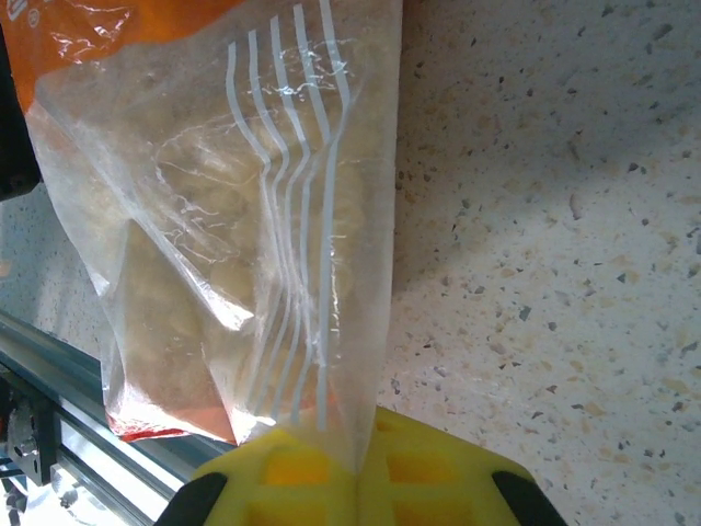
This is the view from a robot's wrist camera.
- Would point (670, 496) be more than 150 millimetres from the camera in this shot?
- no
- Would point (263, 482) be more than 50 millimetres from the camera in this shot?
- yes
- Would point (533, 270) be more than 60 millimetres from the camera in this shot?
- yes
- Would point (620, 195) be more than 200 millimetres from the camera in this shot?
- no
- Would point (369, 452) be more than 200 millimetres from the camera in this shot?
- no
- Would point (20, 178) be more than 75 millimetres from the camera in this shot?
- yes
